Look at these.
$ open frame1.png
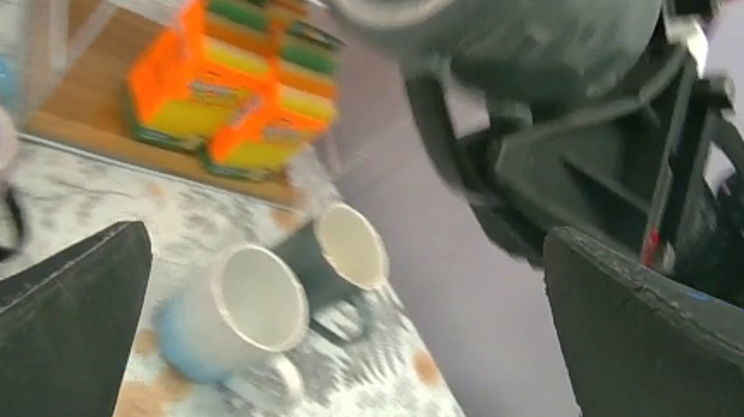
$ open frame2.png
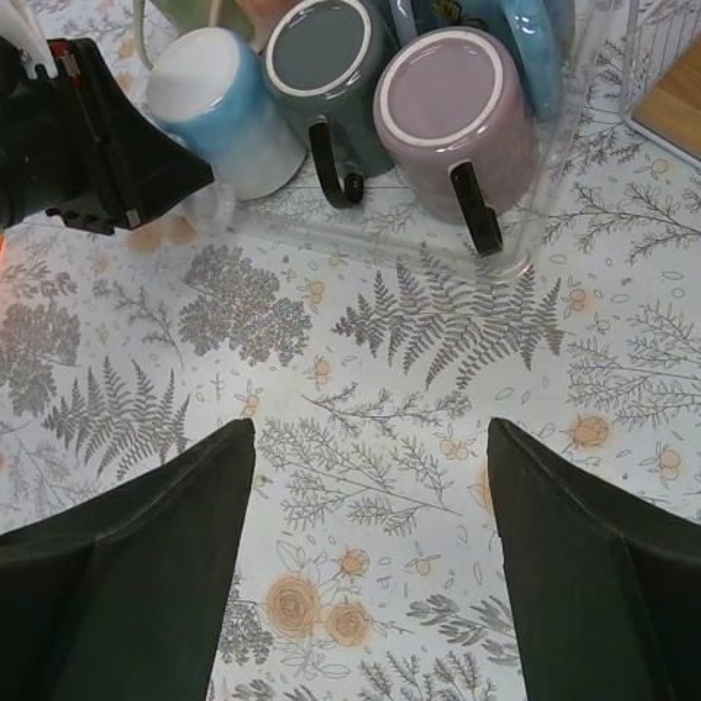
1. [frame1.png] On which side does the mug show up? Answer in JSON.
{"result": "left"}
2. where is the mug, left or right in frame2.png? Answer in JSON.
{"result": "left"}
